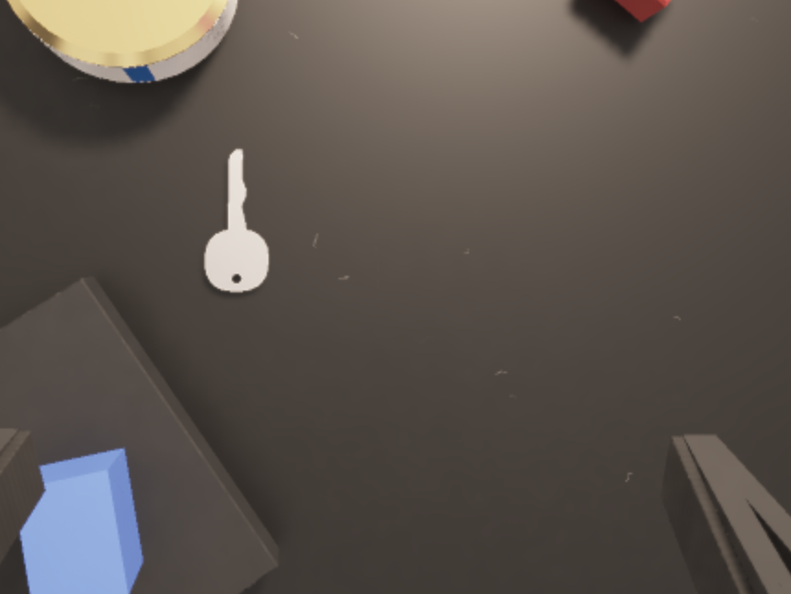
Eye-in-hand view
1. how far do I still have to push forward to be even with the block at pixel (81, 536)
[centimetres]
About 10.3 centimetres, forward only.
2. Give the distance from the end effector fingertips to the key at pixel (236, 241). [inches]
Around 8.6 inches, I'd say.
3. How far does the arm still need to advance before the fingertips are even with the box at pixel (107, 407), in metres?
Still 0.145 metres.
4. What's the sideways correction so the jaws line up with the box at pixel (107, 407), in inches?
I'd say 4.3 inches left.
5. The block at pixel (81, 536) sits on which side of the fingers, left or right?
For the block at pixel (81, 536), it's left.
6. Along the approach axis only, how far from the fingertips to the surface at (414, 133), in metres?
It's 0.235 metres.
